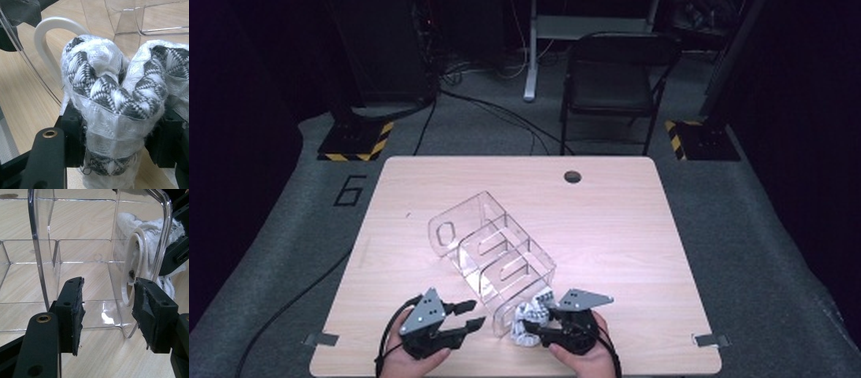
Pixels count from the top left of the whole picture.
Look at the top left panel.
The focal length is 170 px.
1. Range to the cloth at pixel (120, 90) in m? A rough figure will do.
0.06
2. what depth is the point at (181, 14) at
Use m. A rough figure will do.
0.26
3. what is distance of the point at (175, 12) to the camera
Use m. A rough figure will do.
0.26
4. Now determine: the point at (20, 99) or the point at (185, 82), which is farther from the camera?
point at (20, 99)
5. Estimate the distance between the camera and the point at (168, 131). Use m. A rough figure will do.
0.07
